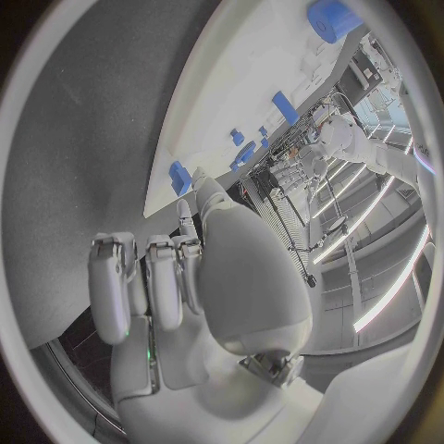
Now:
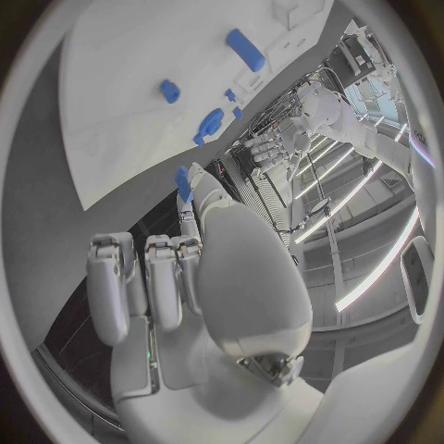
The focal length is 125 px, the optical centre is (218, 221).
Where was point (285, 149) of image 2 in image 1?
[305, 173]
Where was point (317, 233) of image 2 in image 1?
[336, 253]
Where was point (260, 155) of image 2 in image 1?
[283, 180]
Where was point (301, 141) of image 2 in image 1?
[319, 166]
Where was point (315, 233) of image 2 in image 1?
[334, 253]
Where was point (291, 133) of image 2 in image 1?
[310, 159]
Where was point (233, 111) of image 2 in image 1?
[261, 141]
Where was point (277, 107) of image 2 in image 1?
[294, 132]
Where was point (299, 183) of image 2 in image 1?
[316, 202]
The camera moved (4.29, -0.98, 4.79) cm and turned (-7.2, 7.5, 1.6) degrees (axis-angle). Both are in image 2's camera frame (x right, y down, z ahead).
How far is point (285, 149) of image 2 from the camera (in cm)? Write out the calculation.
Same point in image 1: (305, 173)
Lens distortion: too large to triangulate
Depth ≈ 29.5 cm
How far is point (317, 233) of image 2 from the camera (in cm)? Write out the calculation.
Same point in image 1: (336, 253)
Lens distortion: too large to triangulate
Depth ≈ 289.0 cm
